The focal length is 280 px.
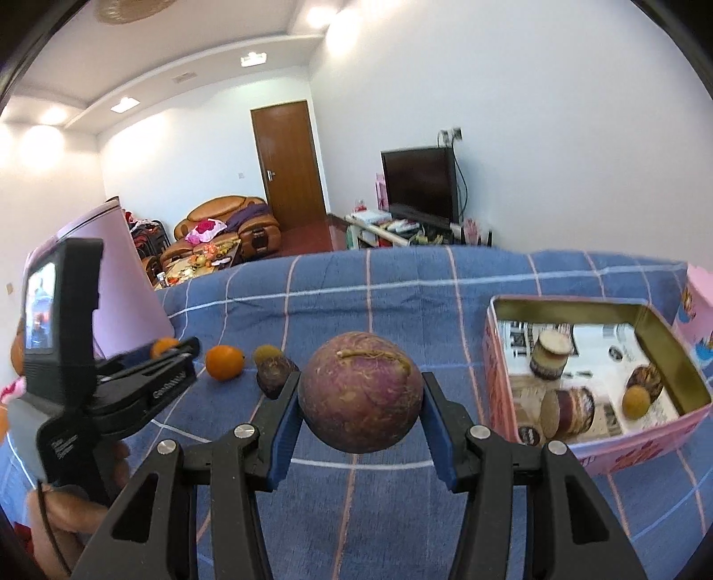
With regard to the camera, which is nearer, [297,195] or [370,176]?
[370,176]

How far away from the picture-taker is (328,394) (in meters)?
0.084

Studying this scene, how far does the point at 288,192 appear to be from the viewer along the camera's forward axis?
3848 millimetres

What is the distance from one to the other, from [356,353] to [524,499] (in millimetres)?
142

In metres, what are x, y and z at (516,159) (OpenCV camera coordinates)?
(0.736, -0.693, 0.996)

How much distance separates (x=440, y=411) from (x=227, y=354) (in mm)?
218

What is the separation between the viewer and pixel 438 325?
254 millimetres

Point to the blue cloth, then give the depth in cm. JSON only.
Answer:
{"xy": [356, 289], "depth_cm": 27.9}

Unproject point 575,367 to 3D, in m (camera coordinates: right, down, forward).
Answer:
(0.192, 0.053, 0.184)

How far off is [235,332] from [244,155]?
161.87 inches

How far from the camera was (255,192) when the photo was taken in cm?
363.6

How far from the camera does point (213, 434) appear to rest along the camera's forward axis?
0.604 ft

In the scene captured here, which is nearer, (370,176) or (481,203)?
(481,203)

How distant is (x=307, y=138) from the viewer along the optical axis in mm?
3592

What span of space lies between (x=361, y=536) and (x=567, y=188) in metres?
1.261

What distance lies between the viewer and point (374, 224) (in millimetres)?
1929

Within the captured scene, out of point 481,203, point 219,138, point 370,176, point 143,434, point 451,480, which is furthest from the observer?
point 219,138

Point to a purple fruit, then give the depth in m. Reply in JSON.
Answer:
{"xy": [359, 392], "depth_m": 0.082}

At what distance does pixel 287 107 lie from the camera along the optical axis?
3260mm
